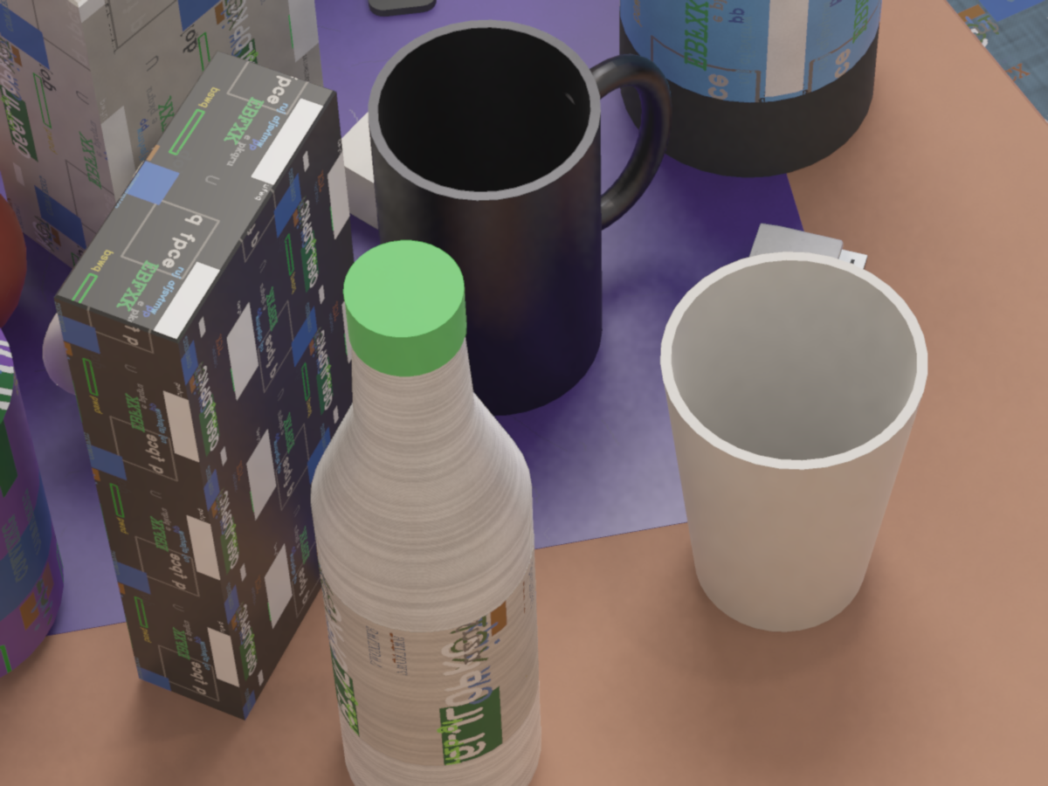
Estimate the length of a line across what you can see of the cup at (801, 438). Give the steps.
Actual size ~ 7.2 cm
Edge pixels: (677, 459), (913, 420)
Size in the image = sqrt((913 - 677)**2 + (459 - 420)**2) = 239 px
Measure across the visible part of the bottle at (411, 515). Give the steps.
Actual size ~ 5.9 cm
Edge pixels: (313, 520), (531, 510)
Size in the image = sqrt((531 - 313)**2 + (520 - 510)**2) = 218 px
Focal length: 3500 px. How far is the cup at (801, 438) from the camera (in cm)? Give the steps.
Distance from the camera = focal length * actual size / size in the image = 3500 * 7.2 / 239 = 105.4 cm
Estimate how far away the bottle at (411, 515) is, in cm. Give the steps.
Distance from the camera = focal length * actual size / size in the image = 3500 * 5.9 / 218 = 94.7 cm
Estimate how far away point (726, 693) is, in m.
1.07
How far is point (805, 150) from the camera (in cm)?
117.9
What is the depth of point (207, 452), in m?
0.95
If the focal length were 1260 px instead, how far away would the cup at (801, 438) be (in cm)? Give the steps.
Distance from the camera = focal length * actual size / size in the image = 1260 * 7.2 / 239 = 38.0 cm
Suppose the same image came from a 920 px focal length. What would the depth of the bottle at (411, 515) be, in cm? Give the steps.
Distance from the camera = focal length * actual size / size in the image = 920 * 5.9 / 218 = 24.9 cm
